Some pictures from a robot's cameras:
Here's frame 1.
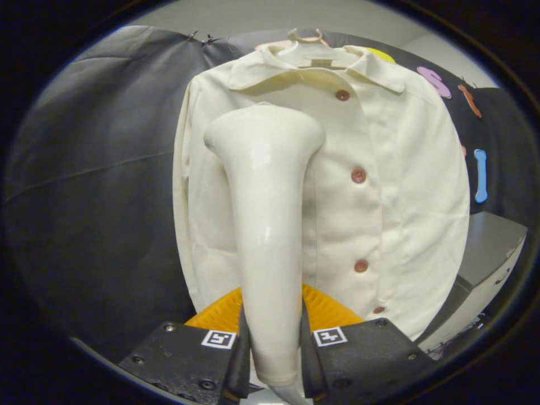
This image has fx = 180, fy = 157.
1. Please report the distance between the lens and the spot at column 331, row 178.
16.5cm
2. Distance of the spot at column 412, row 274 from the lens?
14.6cm
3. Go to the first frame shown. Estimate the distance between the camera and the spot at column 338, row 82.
14.5cm
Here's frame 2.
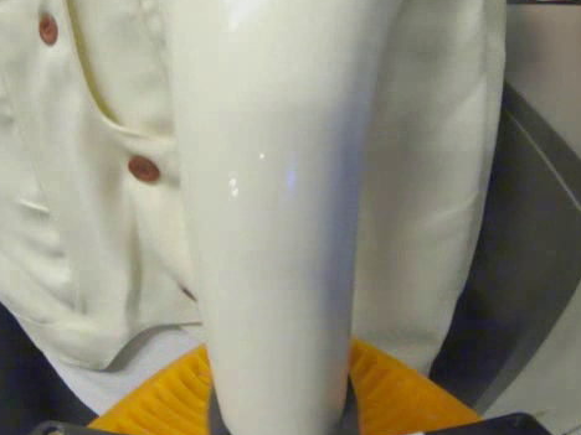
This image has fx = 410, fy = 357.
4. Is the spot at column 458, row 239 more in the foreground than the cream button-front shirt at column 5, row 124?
yes
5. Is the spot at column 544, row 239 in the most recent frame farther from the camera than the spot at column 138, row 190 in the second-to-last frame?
no
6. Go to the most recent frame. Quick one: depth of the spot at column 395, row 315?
17.1cm
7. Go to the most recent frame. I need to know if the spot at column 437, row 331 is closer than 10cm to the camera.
no
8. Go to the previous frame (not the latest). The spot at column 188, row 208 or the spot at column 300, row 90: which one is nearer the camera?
the spot at column 300, row 90
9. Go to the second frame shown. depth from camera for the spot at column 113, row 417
8.8cm
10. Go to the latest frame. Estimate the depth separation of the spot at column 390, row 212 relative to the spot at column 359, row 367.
2.9cm
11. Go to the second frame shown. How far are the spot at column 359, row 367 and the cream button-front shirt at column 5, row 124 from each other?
21.5cm
